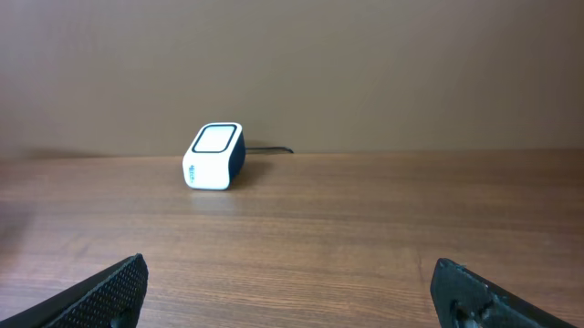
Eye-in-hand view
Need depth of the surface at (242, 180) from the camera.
55.6 cm

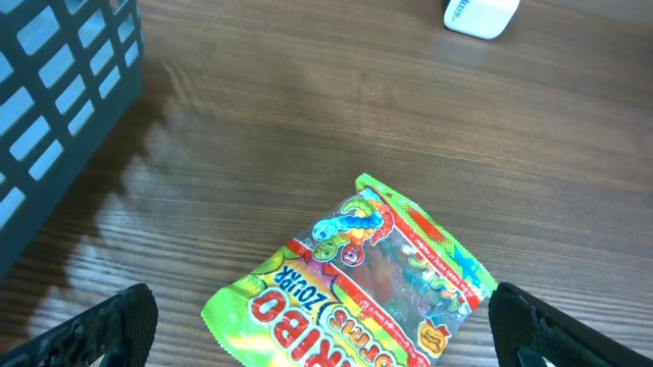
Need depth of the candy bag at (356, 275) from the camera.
22.6 cm

